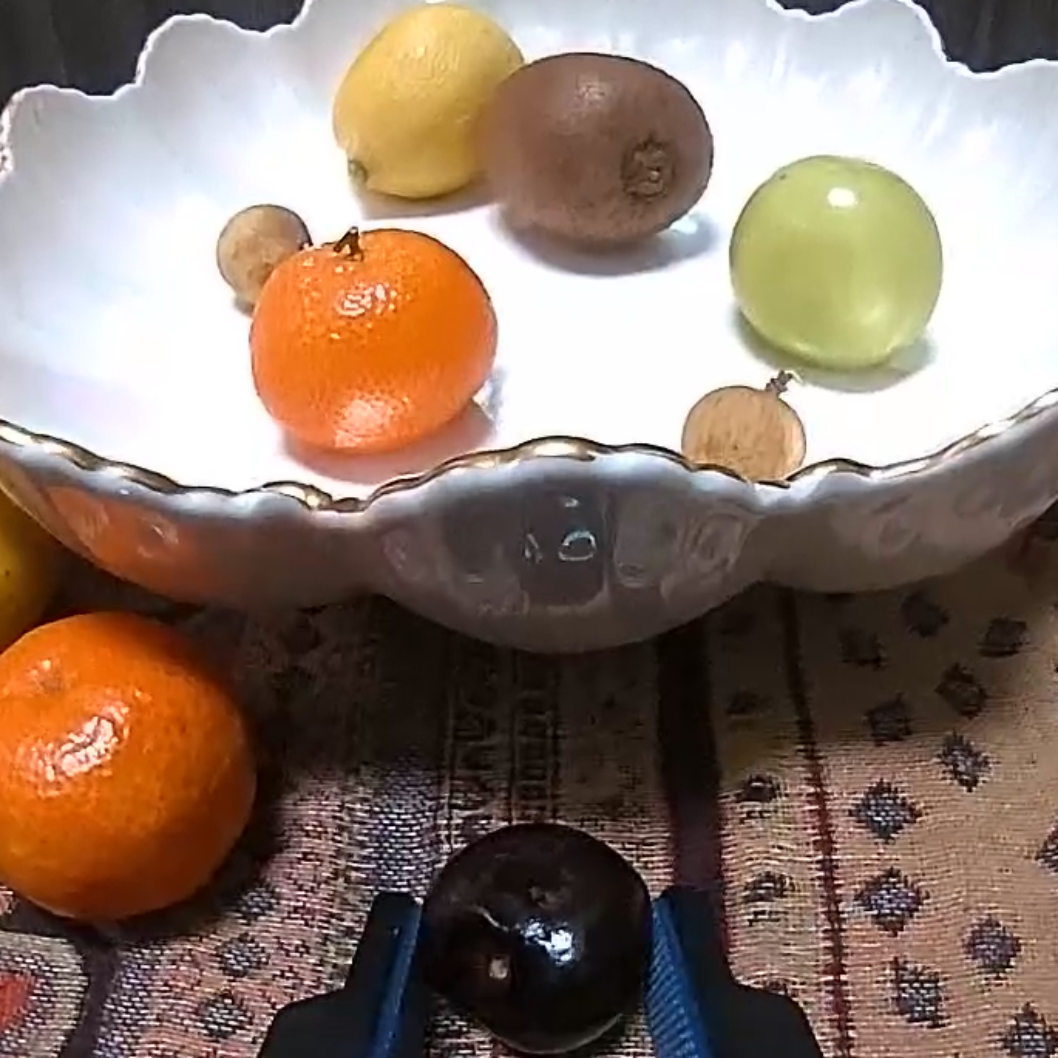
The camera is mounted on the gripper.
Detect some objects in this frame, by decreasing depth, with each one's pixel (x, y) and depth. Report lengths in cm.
1. yellow lemon: [406, 113]; 22.4 cm
2. small brown longan: [257, 238]; 20.4 cm
3. brown kiwi: [579, 149]; 20.0 cm
4. green round fruit: [836, 261]; 17.4 cm
5. orange tangerine: [369, 340]; 16.0 cm
6. small brown longan: [751, 433]; 15.7 cm

